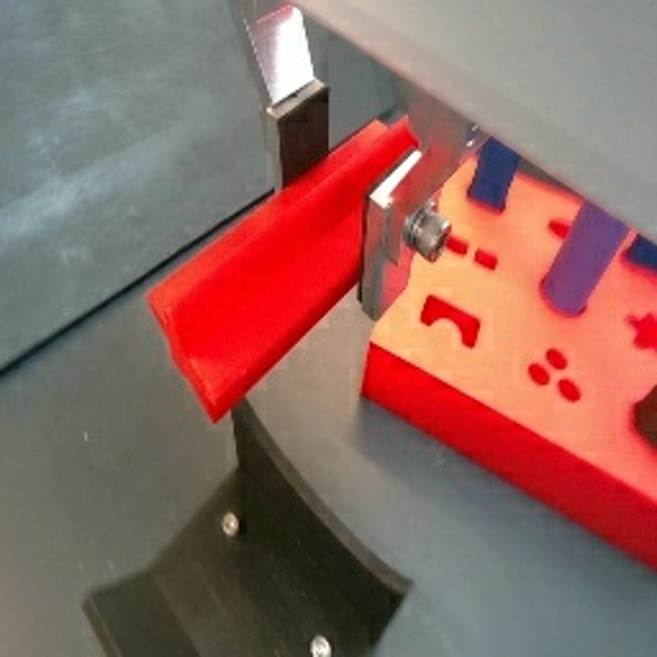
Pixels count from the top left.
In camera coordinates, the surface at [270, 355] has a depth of 4.9 inches.
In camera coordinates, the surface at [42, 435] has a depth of 10.9 inches.
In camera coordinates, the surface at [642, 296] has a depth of 12.8 inches.
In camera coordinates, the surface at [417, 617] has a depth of 9.4 inches.
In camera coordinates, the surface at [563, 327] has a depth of 11.8 inches.
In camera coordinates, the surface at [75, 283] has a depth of 12.8 inches.
